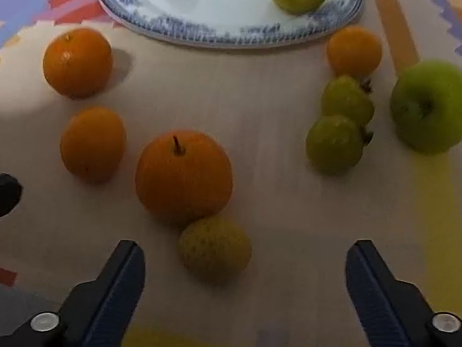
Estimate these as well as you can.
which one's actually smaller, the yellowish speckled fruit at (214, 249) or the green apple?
The yellowish speckled fruit.

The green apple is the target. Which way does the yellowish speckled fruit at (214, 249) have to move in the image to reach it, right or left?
Right.

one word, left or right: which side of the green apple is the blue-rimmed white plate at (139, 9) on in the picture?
Left.

